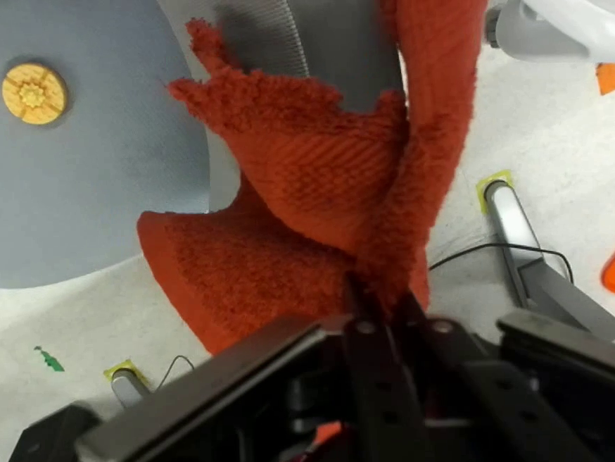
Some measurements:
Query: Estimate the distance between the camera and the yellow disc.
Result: 638 mm or so.
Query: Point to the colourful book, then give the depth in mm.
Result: I'd need a view that shows the colourful book, and this one doesn't.
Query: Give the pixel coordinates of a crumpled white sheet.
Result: This photo doesn't show any crumpled white sheet.
